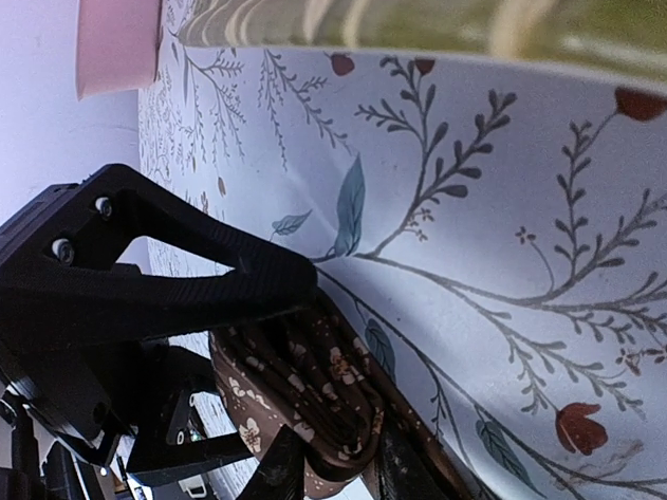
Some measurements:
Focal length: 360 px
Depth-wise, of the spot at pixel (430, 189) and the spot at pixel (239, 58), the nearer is the spot at pixel (430, 189).
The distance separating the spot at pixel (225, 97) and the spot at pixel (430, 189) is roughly 12.3 centimeters.
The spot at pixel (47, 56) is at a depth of 39.0 centimeters.
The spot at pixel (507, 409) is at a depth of 6.2 centimeters.
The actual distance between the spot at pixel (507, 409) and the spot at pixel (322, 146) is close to 8.1 centimeters.
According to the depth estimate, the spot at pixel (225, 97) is 15.3 centimeters from the camera.
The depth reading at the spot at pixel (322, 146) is 9.8 centimeters.
